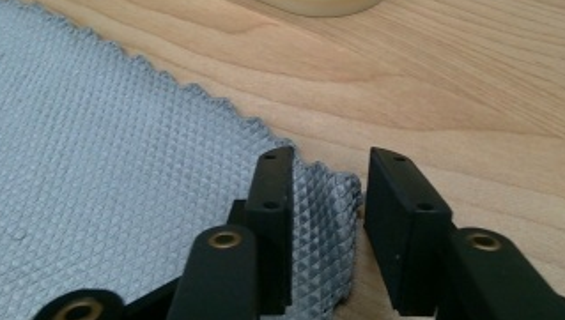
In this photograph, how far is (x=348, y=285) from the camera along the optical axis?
8.5cm

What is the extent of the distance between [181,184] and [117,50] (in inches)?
2.96

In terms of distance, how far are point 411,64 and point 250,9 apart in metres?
0.07

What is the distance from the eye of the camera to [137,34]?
0.15 m

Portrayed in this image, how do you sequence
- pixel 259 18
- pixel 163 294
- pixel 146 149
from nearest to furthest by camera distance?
pixel 163 294, pixel 146 149, pixel 259 18

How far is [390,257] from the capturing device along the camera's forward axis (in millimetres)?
78

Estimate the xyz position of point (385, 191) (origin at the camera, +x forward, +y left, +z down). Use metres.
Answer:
(0.082, -0.022, 0.007)

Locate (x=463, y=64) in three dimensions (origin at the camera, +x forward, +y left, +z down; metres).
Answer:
(0.138, -0.066, -0.035)

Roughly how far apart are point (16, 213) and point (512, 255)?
112mm

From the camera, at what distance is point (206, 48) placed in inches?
5.83

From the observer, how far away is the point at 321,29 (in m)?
0.15

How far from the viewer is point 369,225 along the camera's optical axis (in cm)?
9.1

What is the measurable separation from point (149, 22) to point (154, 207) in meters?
0.09

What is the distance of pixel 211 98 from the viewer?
4.78 inches

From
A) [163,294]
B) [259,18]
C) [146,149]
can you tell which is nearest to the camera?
[163,294]

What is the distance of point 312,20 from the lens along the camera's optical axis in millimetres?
153

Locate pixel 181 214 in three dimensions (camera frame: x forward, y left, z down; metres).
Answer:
(0.097, 0.025, 0.014)

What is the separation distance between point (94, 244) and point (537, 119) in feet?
0.45

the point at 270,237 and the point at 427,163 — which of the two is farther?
the point at 427,163

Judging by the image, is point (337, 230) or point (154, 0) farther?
point (154, 0)

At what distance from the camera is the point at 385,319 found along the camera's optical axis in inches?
3.78

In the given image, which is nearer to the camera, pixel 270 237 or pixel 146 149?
pixel 270 237

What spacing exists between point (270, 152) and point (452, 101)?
73mm
